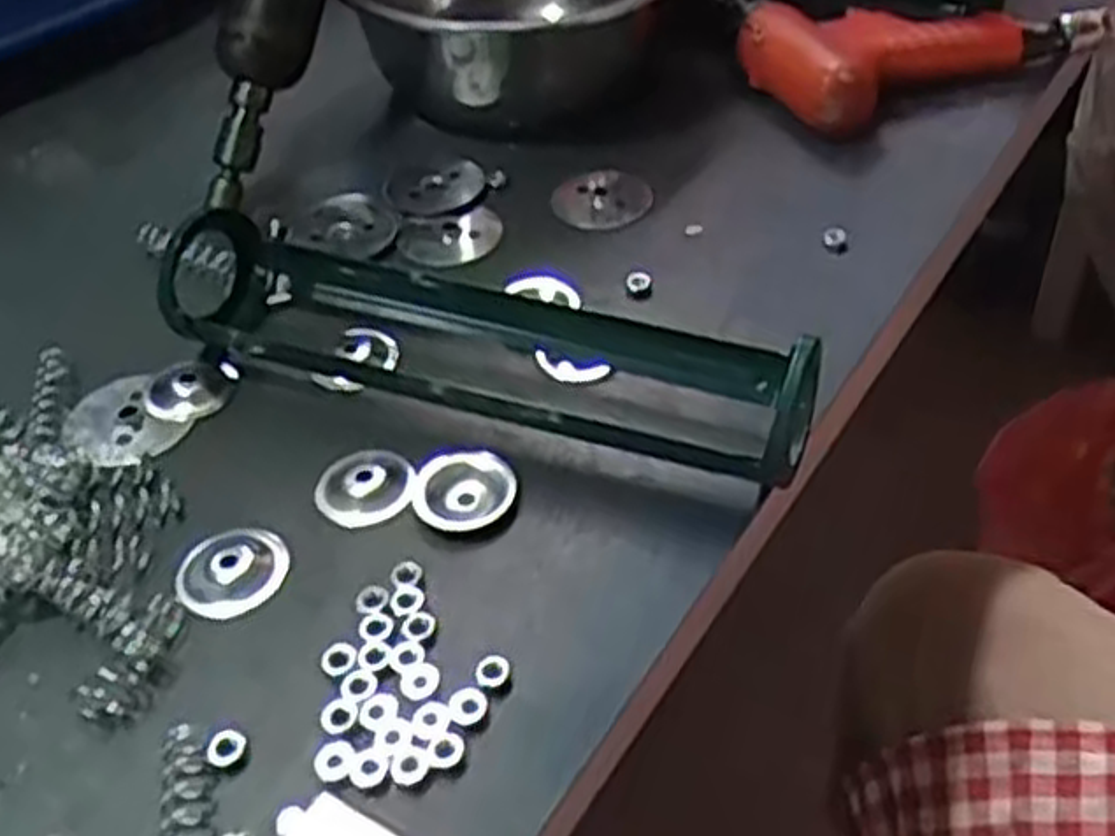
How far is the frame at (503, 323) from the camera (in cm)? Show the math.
Opposite edges: (159, 273), (814, 419)
Physical size: about 25.3 cm
Size in the image = sqrt((814 - 159)^2 + (419 - 273)^2) = 671 px
Focal length: about 1160 px
Depth = focal length * physical size / size in the image = 1160 * 25.3 / 671 = 43.7 cm
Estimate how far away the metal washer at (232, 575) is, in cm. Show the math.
Opposite edges: (175, 574), (288, 573)
Physical size: about 3.6 cm
Size in the image = sqrt((288 - 175)^2 + (574 - 573)^2) = 113 px
Depth = focal length * physical size / size in the image = 1160 * 3.6 / 113 = 37.0 cm
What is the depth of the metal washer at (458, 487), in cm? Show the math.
Opposite edges: (412, 493), (518, 493)
Physical size: about 3.7 cm
Size in the image = 518 - 412 = 106 px
Depth = focal length * physical size / size in the image = 1160 * 3.7 / 106 = 40.5 cm
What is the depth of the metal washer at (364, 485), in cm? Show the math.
Opposite edges: (314, 491), (411, 491)
Physical size: about 3.4 cm
Size in the image = 411 - 314 = 97 px
Depth = focal length * physical size / size in the image = 1160 * 3.4 / 97 = 40.7 cm
